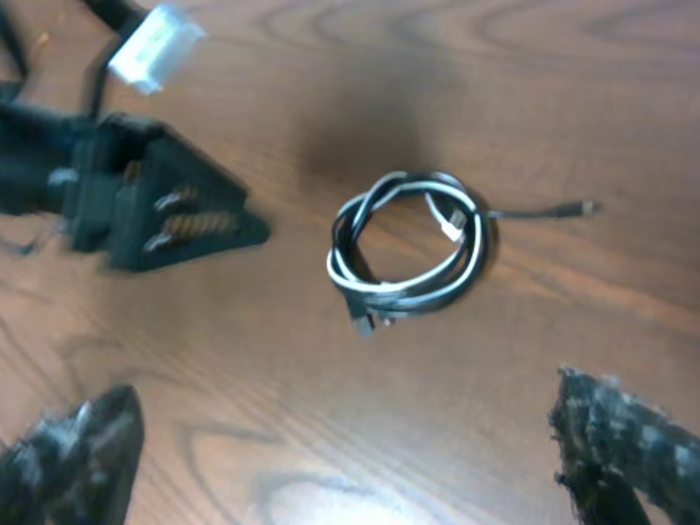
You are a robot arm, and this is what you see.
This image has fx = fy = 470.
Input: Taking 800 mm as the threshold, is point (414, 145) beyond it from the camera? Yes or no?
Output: No
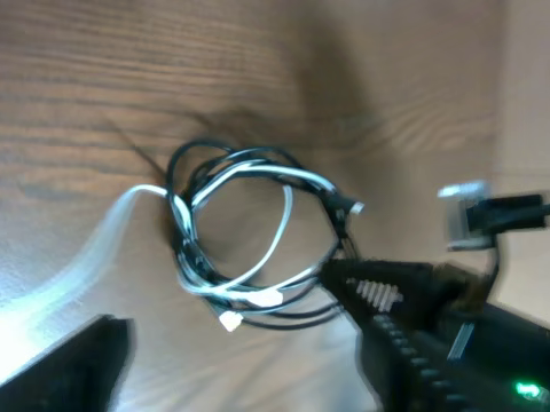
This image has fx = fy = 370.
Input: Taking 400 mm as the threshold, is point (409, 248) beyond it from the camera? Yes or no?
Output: Yes
